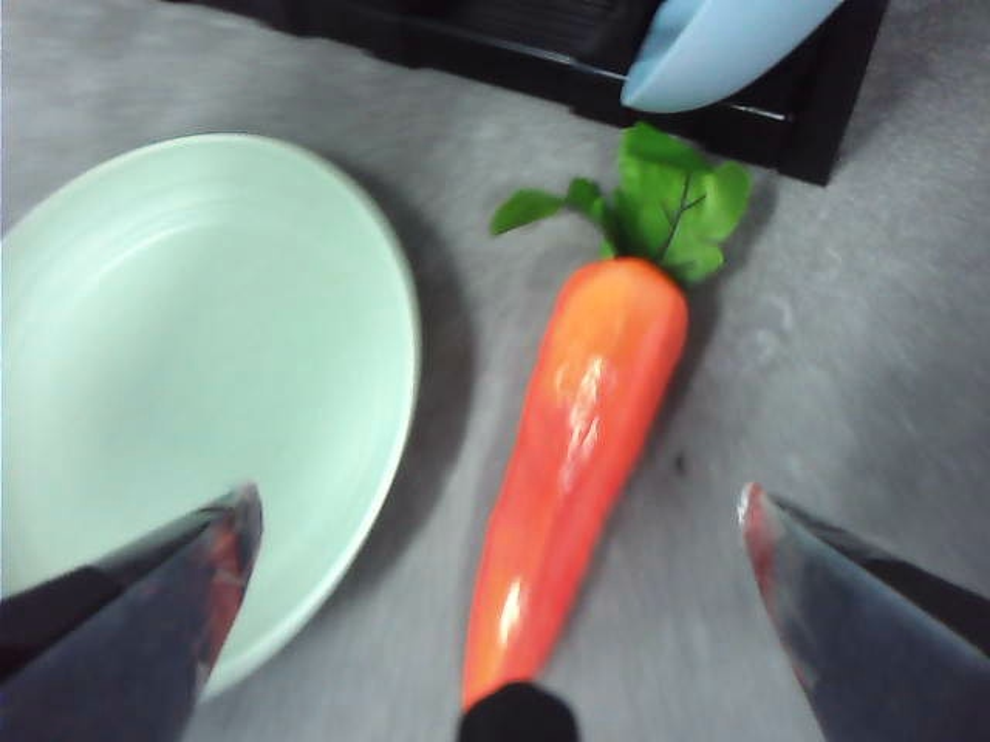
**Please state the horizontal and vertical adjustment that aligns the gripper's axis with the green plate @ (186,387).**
12.1cm to the left and 3.0cm down

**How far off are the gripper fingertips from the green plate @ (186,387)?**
18.0cm

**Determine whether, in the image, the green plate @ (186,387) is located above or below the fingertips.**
above

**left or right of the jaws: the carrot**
right

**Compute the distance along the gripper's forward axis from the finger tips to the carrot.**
6.1cm

